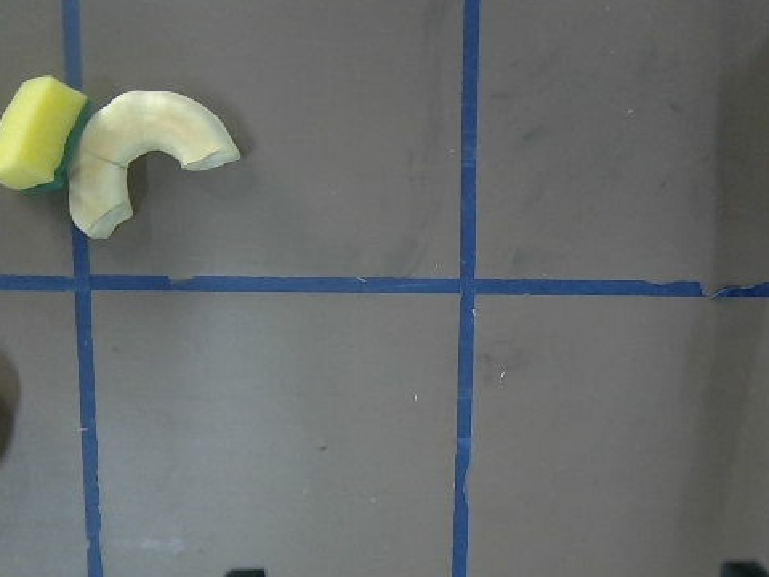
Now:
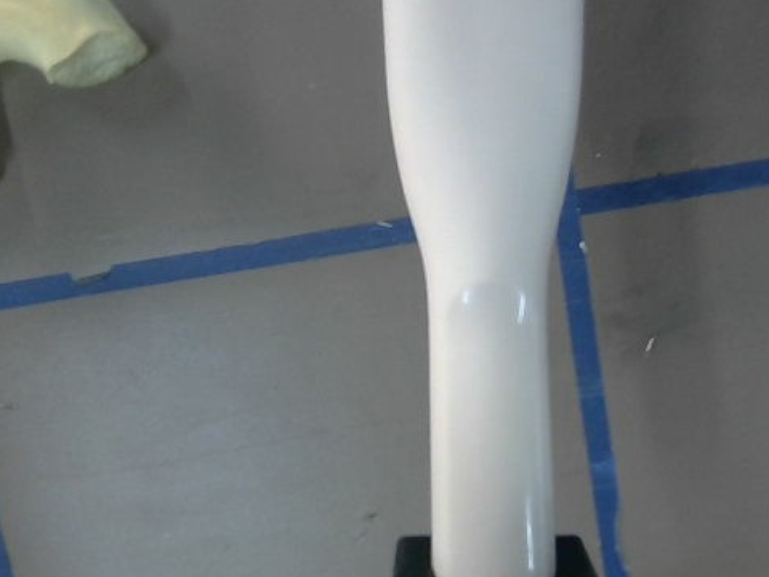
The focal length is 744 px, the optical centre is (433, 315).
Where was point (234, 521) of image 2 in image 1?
[240, 439]
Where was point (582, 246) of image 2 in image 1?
[473, 311]
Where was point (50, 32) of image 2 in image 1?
[192, 145]
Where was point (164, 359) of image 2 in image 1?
[216, 336]
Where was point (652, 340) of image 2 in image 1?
[504, 372]
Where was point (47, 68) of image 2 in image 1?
[184, 162]
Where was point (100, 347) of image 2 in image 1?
[178, 322]
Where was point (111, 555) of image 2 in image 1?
[161, 448]
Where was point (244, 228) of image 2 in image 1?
[278, 267]
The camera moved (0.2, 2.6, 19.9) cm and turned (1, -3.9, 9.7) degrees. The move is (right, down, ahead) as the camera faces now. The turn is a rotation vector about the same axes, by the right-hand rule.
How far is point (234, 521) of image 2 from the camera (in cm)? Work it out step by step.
Same point in image 1: (240, 439)
Lens distortion: small
Corrected for the turn = (240, 439) rotated by (-1, 3.9, -9.7) degrees = (317, 477)
Disparity in x = 317 - 234 = 83 px
Pixels from centre = 317 - 433 = -116 px
Depth = (focal length * move right - pixels from centre * move ahead) / disparity = (744 * 0.2 - (-116) * 19.9) / 83 = (148.8 - (-2308.4)) / 83 = 2457.2 / 83 = 29.6 cm
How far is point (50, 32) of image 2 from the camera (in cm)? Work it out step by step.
Same point in image 1: (192, 145)
Lens distortion: small
Corrected for the turn = (192, 145) rotated by (-1, 3.9, -9.7) degrees = (224, 200)
Disparity in x = 224 - 50 = 174 px
Pixels from centre = 224 - 433 = -209 px
Depth = (focal length * move right - pixels from centre * move ahead) / disparity = (744 * 0.2 - (-209) * 19.9) / 174 = (148.8 - (-4159.1)) / 174 = 4307.9 / 174 = 24.8 cm
